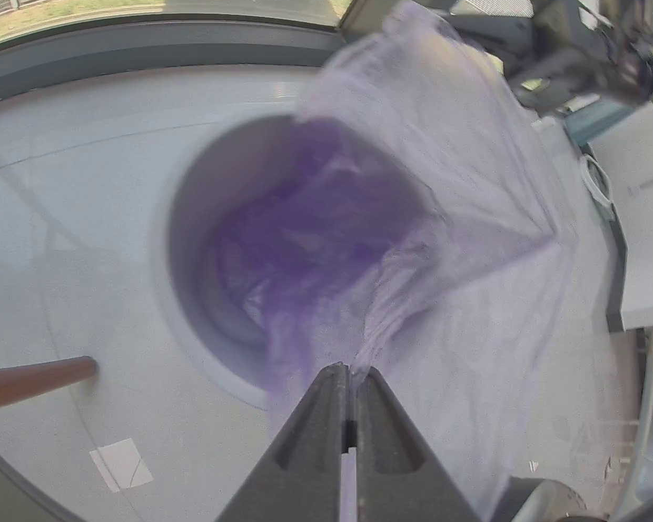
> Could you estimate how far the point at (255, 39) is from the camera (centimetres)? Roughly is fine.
approximately 41 centimetres
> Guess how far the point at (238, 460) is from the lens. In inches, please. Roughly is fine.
approximately 13 inches
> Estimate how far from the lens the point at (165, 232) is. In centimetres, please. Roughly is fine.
approximately 14 centimetres
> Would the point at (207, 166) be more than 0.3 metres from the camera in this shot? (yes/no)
no
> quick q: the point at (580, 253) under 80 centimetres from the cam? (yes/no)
no
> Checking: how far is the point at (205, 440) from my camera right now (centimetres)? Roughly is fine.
approximately 32 centimetres
